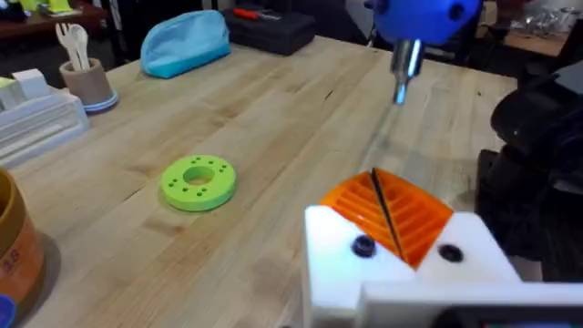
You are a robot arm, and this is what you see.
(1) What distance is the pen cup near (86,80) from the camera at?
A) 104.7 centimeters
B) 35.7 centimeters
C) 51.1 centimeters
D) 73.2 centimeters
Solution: C
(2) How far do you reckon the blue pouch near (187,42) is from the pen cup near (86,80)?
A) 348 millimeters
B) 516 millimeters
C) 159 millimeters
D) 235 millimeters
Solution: D
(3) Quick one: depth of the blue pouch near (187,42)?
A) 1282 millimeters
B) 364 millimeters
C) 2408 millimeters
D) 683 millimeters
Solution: D
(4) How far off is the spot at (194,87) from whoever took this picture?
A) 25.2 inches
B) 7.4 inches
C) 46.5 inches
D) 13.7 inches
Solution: A
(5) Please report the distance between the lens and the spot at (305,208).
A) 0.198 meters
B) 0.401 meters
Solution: B
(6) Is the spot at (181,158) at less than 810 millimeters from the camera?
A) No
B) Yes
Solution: B
